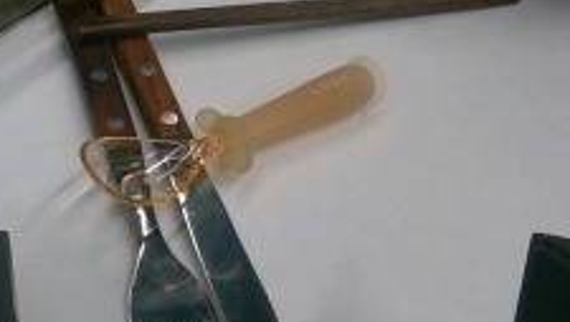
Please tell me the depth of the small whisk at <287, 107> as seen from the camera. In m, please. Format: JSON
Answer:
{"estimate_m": 0.203}
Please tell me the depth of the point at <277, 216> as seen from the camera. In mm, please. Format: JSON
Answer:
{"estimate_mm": 184}
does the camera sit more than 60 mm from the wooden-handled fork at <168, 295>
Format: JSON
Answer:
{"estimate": true}
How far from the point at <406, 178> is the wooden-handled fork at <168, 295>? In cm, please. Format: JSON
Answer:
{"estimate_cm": 10.5}
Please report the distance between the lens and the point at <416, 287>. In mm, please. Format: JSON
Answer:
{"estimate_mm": 177}
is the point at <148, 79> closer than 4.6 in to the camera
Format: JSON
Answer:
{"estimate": false}
